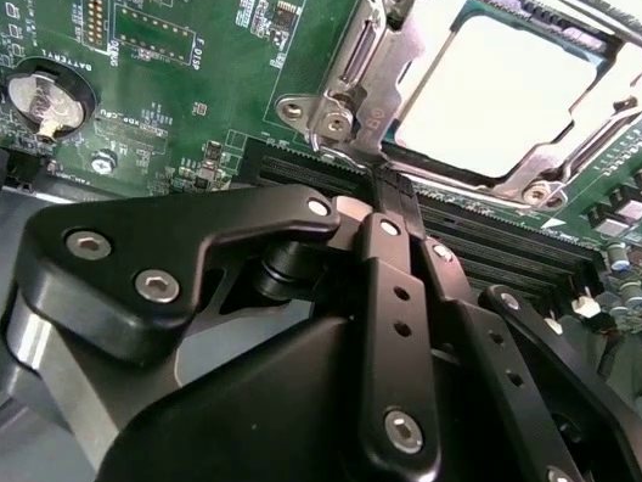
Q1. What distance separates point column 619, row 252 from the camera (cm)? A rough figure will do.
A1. ~17 cm

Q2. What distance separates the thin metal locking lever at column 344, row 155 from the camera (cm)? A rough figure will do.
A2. ~15 cm

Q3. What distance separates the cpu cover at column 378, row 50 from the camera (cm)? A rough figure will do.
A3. ~12 cm

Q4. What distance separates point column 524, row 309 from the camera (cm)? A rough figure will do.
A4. ~12 cm

